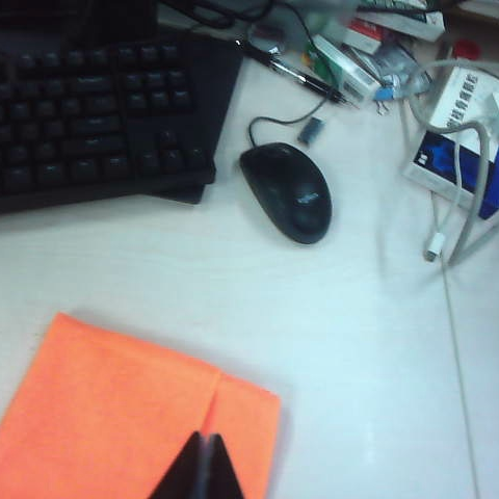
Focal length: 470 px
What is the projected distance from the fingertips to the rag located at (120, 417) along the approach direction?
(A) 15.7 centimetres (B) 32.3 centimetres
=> (A)
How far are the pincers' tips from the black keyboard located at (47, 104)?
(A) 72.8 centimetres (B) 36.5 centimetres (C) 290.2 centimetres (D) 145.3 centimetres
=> (B)
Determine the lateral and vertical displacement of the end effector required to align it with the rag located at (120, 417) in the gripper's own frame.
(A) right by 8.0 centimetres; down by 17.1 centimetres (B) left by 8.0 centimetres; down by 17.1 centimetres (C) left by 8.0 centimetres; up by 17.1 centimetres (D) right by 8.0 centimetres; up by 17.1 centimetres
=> (B)
